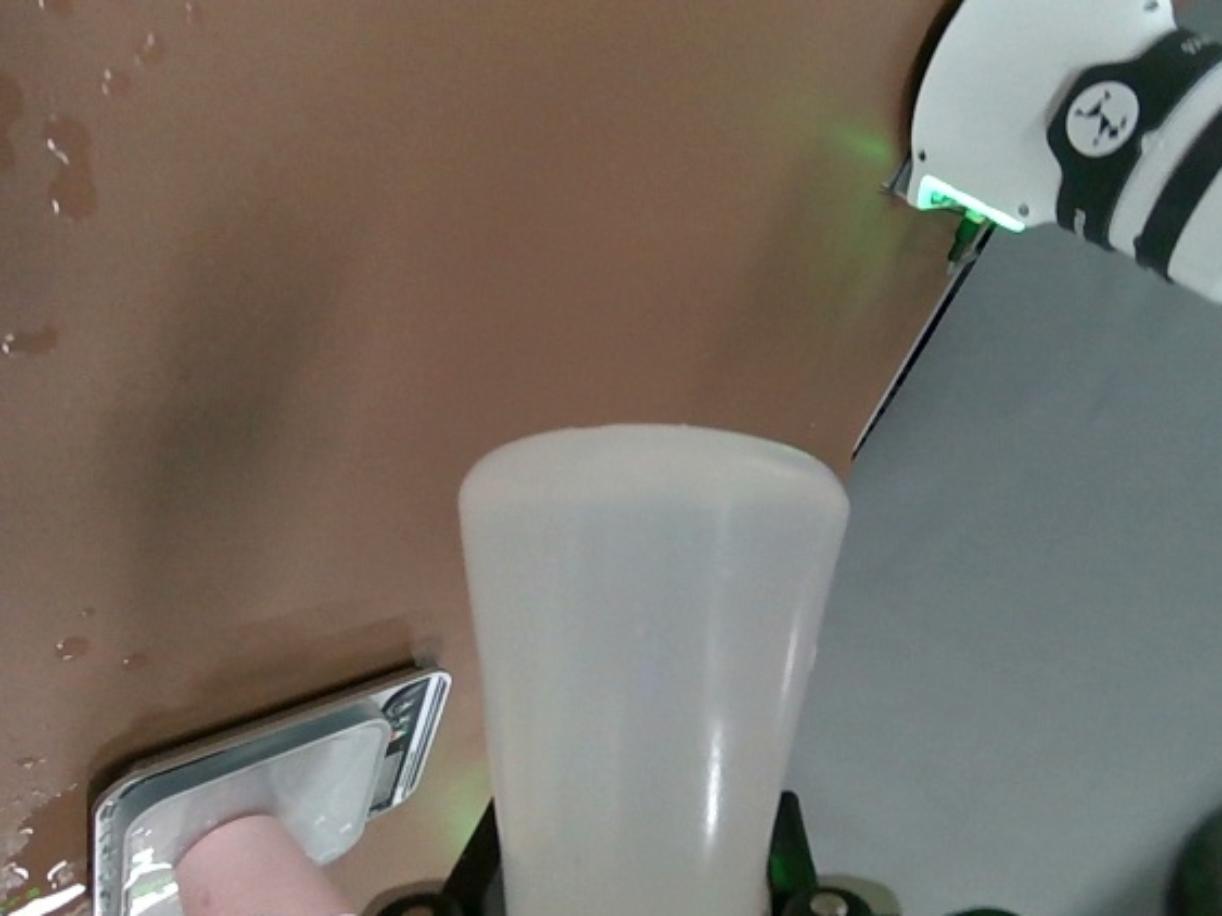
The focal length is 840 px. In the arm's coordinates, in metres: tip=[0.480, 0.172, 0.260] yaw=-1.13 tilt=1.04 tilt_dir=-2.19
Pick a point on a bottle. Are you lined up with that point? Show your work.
Bottle: at (650, 695)
Where the gripper would land if lowered vertically: (151, 206)
Gap right in the image: about 0.005 m
Gap up in the image: about 0.058 m (measured in the arm's xy plane; from this camera angle, the point appears below the landing spot)
Image right, in the arm's axes = (cos(yaw), sin(yaw)) = (cos(-1.13), sin(-1.13)) = (0.427, -0.904)
Image up, in the arm's axes = (-sin(yaw), cos(yaw)) = (0.904, 0.427)
Move = gap right * image right + gap up * image up = 0.005 * (0.427, -0.904) + 0.058 * (0.904, 0.427) = (0.055, 0.020) m
Target = tip + move = (0.480, 0.172) + (0.055, 0.020) = (0.535, 0.192) m
Distance to move = sqrt(0.055^2 + 0.020^2) = 0.059 m
Lined up (within 0.02 m)? 0.059 >= 0.02, so no
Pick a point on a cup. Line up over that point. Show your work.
Cup: at (246, 873)
Where the gripper would land if lowered vertically: (151, 206)
Gap right in the image: about -0.138 m (measured in the arm's xy plane; from this camera angle, the point appears right of the landing spot)
Gap up in the image: about -0.292 m
Image right, in the arm's axes = (cos(yaw), sin(yaw)) = (cos(-1.13), sin(-1.13)) = (0.427, -0.904)
Image up, in the arm's axes = (-sin(yaw), cos(yaw)) = (0.904, 0.427)
Move = gap right * image right + gap up * image up = -0.138 * (0.427, -0.904) + (-0.292) * (0.904, 0.427) = (-0.323, 0.000) m
Target = tip + move = (0.480, 0.172) + (-0.323, 0.000) = (0.157, 0.172) m
Distance to move = sqrt((-0.323)^2 + 0.000^2) = 0.323 m
Lined up already (within 0.02 m)? 0.323 >= 0.02, so no
